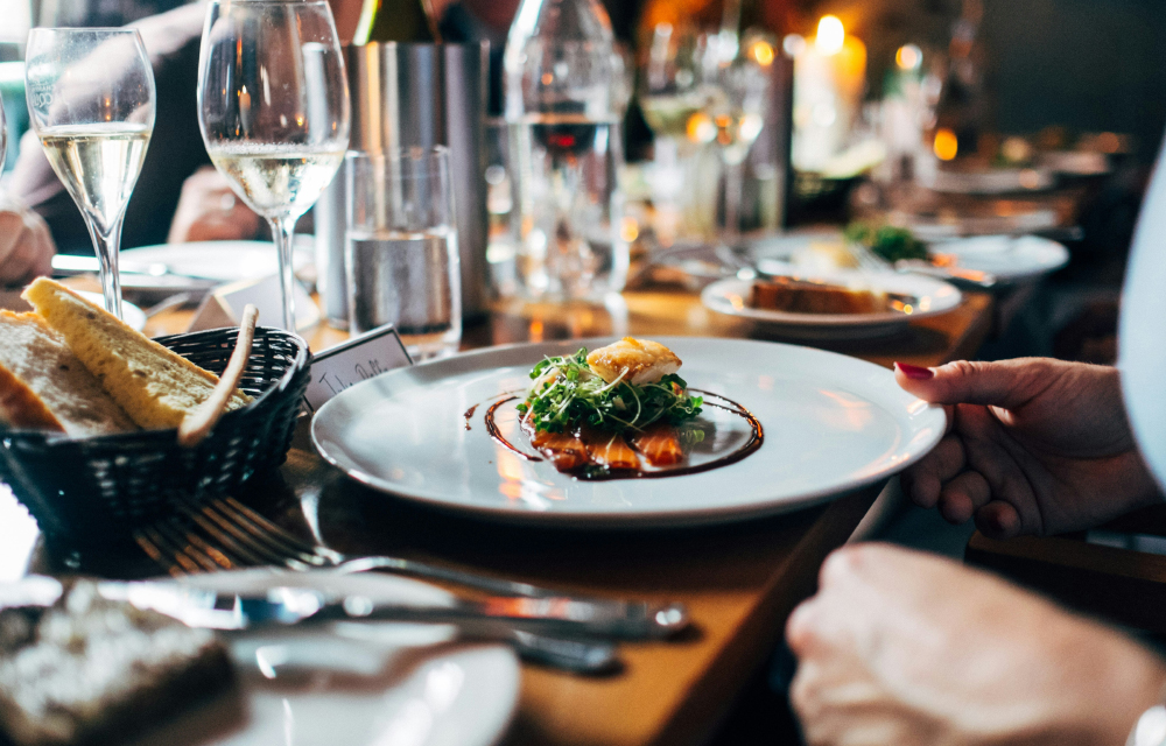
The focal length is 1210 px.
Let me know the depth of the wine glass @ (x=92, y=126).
Roughly 66.1 cm
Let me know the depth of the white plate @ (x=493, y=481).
Roughly 55.4 cm
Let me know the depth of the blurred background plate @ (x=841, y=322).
Roughly 84.2 cm
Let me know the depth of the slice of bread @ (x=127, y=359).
Roughly 55.4 cm
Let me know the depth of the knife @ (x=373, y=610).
Roughly 41.5 cm
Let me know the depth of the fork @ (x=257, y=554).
Roughly 47.7 cm
